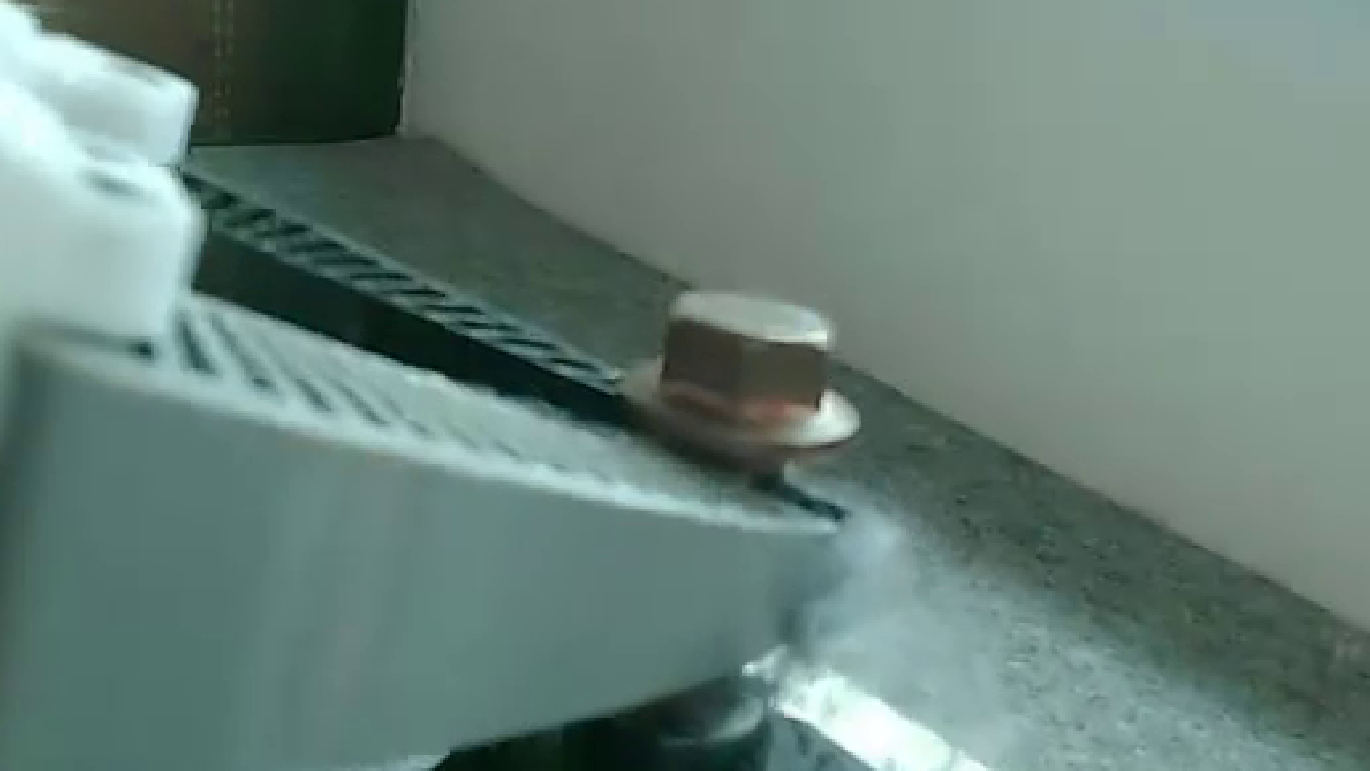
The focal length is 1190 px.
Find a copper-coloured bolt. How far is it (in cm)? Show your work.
Location: (737, 385)
Opposite edges: (720, 458), (778, 304)
Span in pixels = sqrt((778 - 720)**2 + (458 - 304)**2) = 165 px
Actual span ~ 1.4 cm
Depth = focal length * actual span / span in pixels = 1190 * 1.4 / 165 = 10.1 cm
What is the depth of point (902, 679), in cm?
36.5
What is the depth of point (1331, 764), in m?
0.372
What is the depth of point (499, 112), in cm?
69.1
